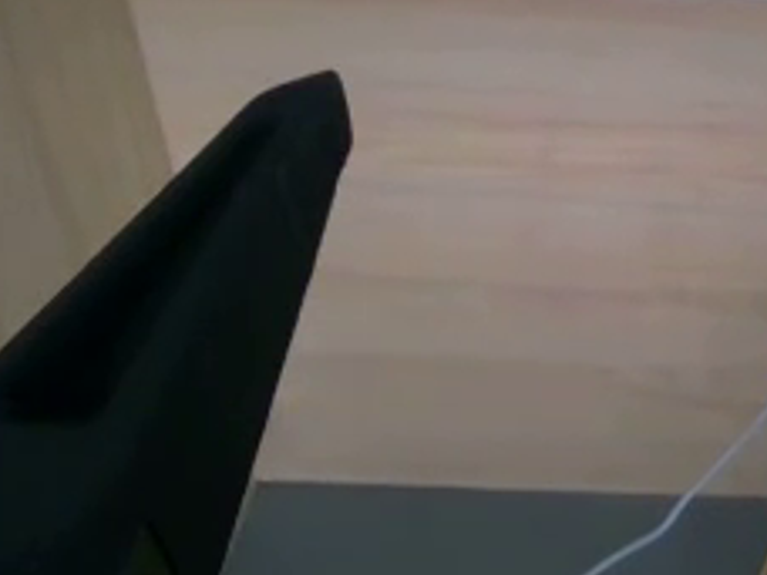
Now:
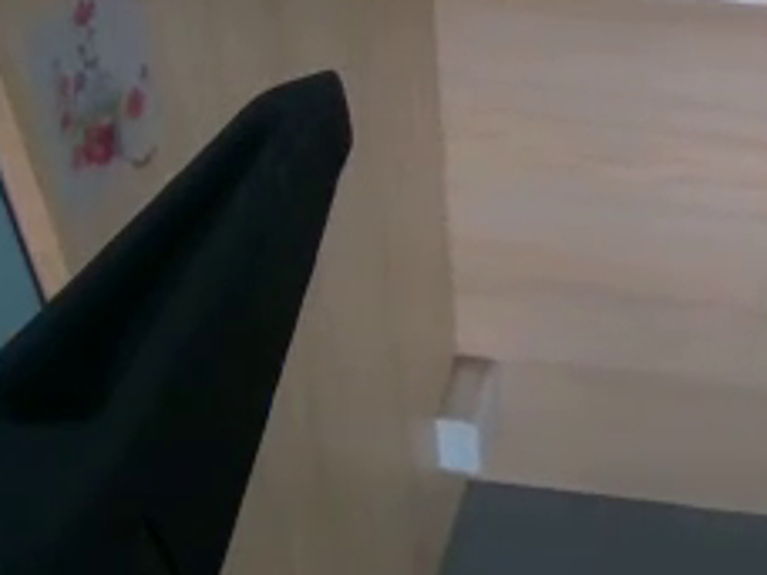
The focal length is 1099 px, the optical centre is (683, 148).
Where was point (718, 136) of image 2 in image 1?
[433, 110]
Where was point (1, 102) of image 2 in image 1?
out of view
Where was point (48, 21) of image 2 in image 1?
out of view
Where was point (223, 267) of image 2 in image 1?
on the gripper
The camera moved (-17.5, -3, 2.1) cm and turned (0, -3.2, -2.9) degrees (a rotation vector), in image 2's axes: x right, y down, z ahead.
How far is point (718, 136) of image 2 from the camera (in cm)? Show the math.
In image 1: (433, 110)
Lens distortion: small
With the camera's turn undone = (433, 110) rotated by (0, 3.2, 2.9) degrees = (499, 99)
Disparity in x = 499 - 718 = -219 px
Pixels from centre = 499 - 683 = -184 px
Depth = (focal length * move right - pixels from centre * move ahead) / disparity = (1099 * (-17.5) - (-184) * 2.1) / (-219) = (-19232.5 - (-386.4)) / (-219) = -18846.1 / (-219) = 86.1 cm
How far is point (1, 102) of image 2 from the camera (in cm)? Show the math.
In image 1: out of view, so can't triangulate
Depth ~ 40.9 cm
